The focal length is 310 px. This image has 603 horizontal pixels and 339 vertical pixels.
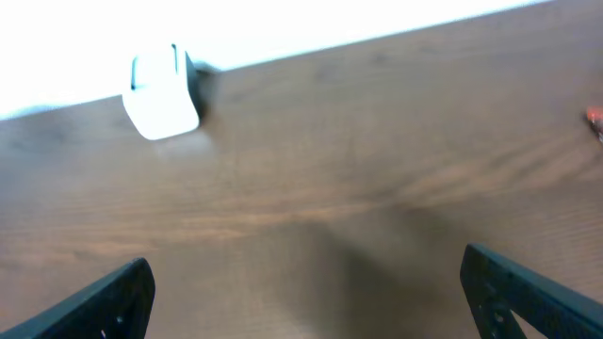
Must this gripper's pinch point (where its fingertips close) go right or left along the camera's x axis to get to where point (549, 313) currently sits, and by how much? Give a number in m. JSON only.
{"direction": "right", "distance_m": 0.053}

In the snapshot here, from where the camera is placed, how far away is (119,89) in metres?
0.57

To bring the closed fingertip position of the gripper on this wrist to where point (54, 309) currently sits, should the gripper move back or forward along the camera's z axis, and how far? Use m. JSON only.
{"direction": "back", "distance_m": 0.031}

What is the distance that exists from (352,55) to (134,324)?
1.616 ft

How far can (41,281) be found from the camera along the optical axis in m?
0.31

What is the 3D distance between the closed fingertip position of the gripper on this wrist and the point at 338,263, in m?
0.18

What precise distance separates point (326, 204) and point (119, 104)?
44.9 cm

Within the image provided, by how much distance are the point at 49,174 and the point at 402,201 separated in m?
0.49

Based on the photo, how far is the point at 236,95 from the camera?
486mm

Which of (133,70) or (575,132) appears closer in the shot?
(575,132)

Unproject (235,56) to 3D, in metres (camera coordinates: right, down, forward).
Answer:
(-0.112, -0.196, 0.536)

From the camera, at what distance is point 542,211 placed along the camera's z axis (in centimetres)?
26.3

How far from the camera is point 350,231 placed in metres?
0.28

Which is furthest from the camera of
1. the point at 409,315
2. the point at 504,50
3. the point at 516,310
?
the point at 504,50

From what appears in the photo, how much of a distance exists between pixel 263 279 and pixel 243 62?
0.40 meters

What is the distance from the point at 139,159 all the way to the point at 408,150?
1.151 feet

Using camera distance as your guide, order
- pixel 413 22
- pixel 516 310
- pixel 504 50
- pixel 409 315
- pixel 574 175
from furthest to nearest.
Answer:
pixel 413 22
pixel 504 50
pixel 574 175
pixel 409 315
pixel 516 310

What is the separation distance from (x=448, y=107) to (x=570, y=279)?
216mm

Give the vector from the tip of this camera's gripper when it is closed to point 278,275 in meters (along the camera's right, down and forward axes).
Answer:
(-0.018, 0.060, 0.174)

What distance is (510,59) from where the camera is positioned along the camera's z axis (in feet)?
1.35

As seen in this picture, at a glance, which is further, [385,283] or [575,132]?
[575,132]

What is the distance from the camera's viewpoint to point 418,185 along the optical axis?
305 mm

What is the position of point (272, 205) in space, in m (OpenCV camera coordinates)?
(-0.027, 0.039, 0.322)

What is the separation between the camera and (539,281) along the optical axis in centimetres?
7.0

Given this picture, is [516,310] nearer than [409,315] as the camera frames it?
Yes

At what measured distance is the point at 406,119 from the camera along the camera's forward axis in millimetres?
373

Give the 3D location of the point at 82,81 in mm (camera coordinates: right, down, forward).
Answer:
(-397, -159, 556)
